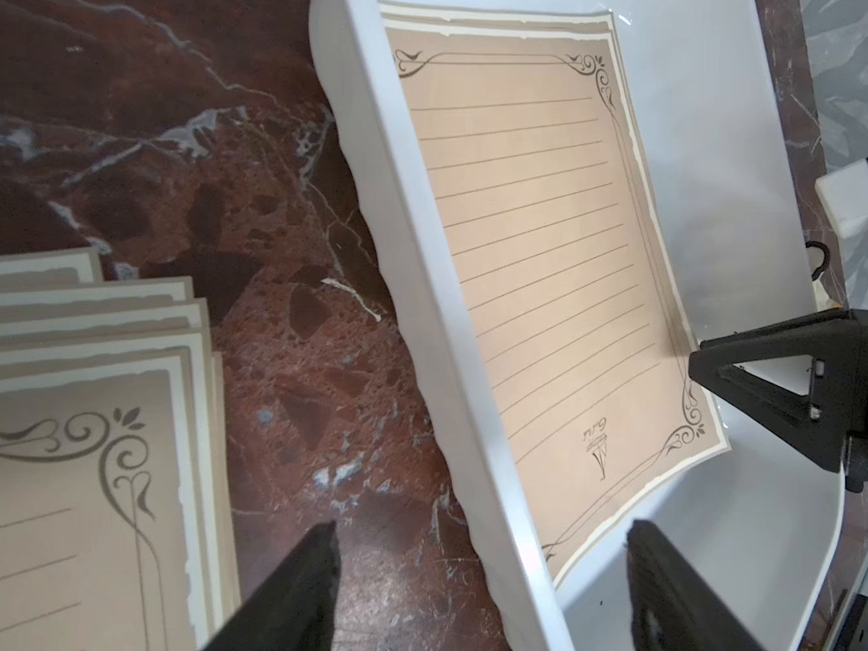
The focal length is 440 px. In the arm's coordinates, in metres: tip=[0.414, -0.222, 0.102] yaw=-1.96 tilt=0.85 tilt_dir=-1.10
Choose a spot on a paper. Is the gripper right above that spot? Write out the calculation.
Paper: pixel (514, 84)
Where the gripper would land: (346, 467)
Offset right in the image ≈ 0.077 m
Offset up in the image ≈ 0.168 m
Image right, in the arm's axes = (cos(yaw), sin(yaw)) = (cos(-1.96), sin(-1.96)) = (-0.379, -0.925)
Image up, in the arm's axes = (-sin(yaw), cos(yaw)) = (0.925, -0.379)
Move = offset right · image right + offset up · image up = 0.077 · (-0.379, -0.925) + 0.168 · (0.925, -0.379) = (0.126, -0.135) m
Target = tip + move = (0.414, -0.222) + (0.126, -0.135) = (0.540, -0.357) m
Distance to move = √(0.126² + (-0.135)²) = 0.185 m
Lined up (within 0.02 m)? 0.185 ≥ 0.02, so no
